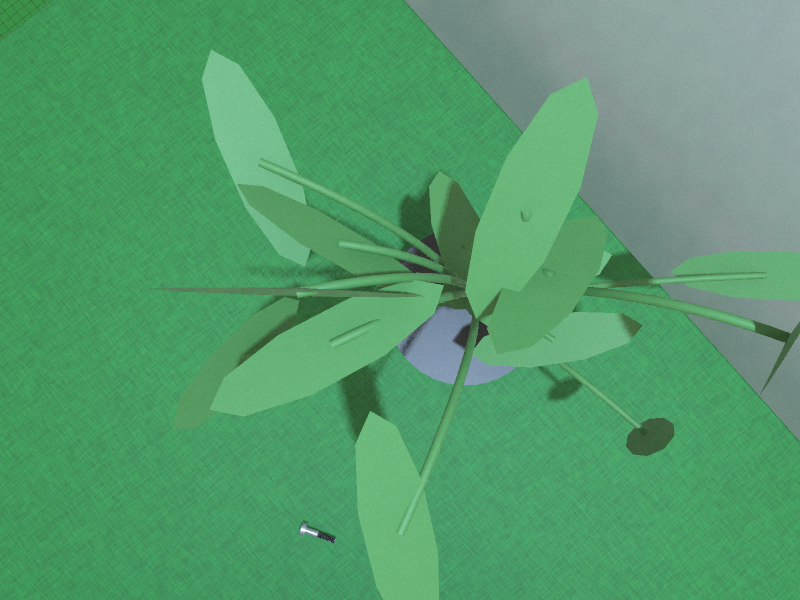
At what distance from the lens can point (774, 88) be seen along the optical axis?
19.44 inches

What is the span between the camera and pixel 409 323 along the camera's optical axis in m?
0.293

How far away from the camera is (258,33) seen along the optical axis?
681mm

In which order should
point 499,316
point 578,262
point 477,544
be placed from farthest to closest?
point 477,544 → point 578,262 → point 499,316

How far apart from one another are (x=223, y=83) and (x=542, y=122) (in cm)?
14.8

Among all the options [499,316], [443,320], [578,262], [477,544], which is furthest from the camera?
[477,544]

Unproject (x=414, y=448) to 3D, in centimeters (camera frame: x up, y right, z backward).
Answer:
(-13.0, 1.3, -64.7)

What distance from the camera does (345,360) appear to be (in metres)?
0.286

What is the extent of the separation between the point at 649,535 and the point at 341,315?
466mm

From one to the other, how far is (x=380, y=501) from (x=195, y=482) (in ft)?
1.363

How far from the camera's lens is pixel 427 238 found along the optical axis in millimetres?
556

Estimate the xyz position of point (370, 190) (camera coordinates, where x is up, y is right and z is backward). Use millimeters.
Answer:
(99, -27, -668)

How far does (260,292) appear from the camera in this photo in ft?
0.893

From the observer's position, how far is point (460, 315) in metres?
0.551

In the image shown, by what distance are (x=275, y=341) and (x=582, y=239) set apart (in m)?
0.136

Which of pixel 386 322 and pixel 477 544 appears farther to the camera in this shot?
pixel 477 544

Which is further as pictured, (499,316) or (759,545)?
(759,545)

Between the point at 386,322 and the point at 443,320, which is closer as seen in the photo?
the point at 386,322

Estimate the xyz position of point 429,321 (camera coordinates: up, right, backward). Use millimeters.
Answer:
(-16, 22, -550)

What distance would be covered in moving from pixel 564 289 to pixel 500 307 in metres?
0.029

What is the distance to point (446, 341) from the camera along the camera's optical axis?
549mm

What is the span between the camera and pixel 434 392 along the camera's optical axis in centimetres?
65.2

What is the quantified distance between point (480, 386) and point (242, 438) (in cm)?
21.4
